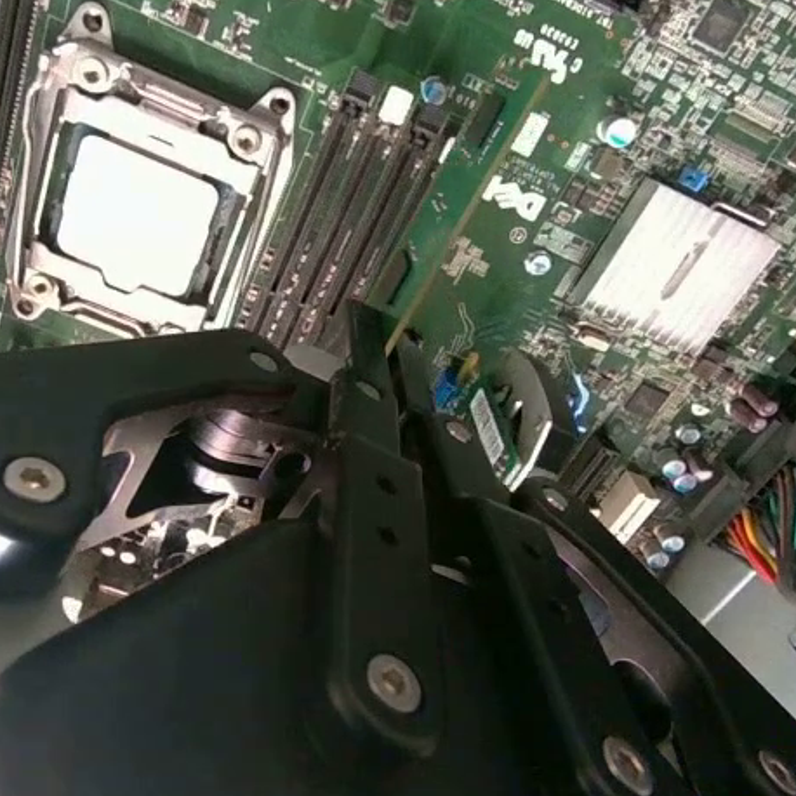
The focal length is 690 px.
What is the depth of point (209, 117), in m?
0.20
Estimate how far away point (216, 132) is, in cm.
20.2
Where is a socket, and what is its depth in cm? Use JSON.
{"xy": [143, 214], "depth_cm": 21.0}
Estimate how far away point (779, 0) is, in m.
0.18
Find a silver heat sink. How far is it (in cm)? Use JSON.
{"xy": [664, 258], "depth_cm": 20.6}
